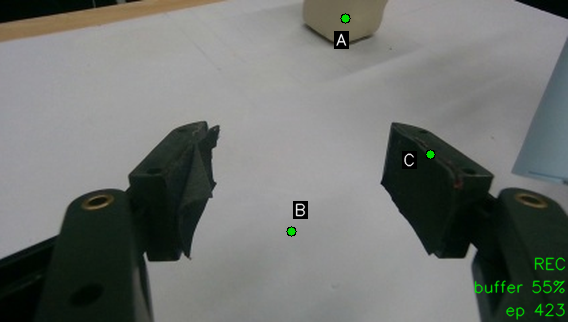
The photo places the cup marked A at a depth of 0.32 m.
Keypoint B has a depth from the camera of 0.19 m.
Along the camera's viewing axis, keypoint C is 0.08 m out.
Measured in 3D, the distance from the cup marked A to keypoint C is 0.29 m.
